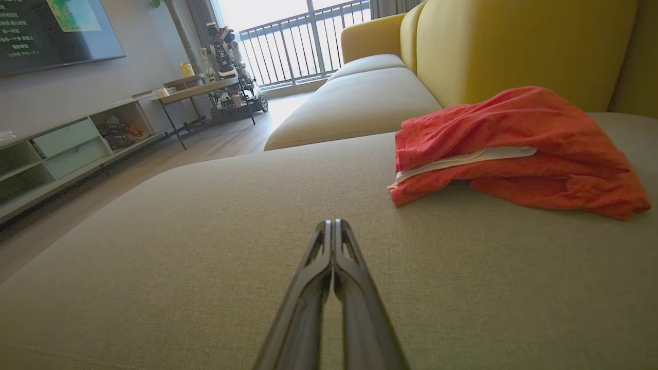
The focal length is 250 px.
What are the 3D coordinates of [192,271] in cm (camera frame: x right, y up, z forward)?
(-15.3, -7.2, 27.9)

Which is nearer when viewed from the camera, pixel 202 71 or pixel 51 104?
pixel 51 104

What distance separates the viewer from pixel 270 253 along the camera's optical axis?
0.891ft

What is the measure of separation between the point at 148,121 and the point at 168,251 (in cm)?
272.0

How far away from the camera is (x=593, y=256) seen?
0.192m

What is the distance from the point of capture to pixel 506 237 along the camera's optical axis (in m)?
0.222

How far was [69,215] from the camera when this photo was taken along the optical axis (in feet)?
5.155

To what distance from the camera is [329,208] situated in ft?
1.009

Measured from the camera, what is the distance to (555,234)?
0.702 feet

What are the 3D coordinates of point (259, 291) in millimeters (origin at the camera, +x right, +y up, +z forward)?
(-67, -81, 240)

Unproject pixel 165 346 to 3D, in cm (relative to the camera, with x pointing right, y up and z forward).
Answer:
(-15.0, -12.9, 22.7)

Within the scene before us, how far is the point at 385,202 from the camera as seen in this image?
0.964 ft

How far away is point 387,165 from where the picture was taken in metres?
0.363

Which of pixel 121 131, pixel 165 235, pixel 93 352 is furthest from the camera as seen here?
pixel 121 131

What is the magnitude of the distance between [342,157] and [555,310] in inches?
12.77

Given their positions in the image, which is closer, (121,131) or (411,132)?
(411,132)

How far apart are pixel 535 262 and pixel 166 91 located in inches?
110.13

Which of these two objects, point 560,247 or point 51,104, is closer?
point 560,247

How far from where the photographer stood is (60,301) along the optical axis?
0.296 metres

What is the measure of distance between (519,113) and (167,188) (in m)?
0.561

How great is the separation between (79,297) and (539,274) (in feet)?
1.569

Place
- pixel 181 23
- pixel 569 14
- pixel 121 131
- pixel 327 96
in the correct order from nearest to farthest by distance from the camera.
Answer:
pixel 569 14
pixel 327 96
pixel 121 131
pixel 181 23

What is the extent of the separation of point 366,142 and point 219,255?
0.315 meters
